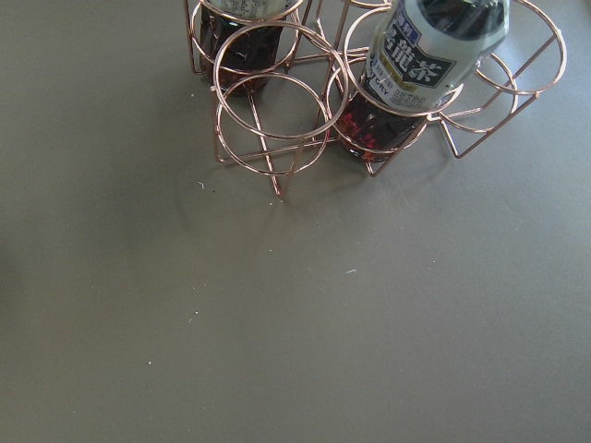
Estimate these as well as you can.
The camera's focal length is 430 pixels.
Question: Does the point at (283, 201) lie beyond 65 centimetres of the camera?
Answer: no

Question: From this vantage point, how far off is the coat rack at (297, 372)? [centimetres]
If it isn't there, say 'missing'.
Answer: missing

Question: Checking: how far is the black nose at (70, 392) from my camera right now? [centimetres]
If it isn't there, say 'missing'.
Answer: missing

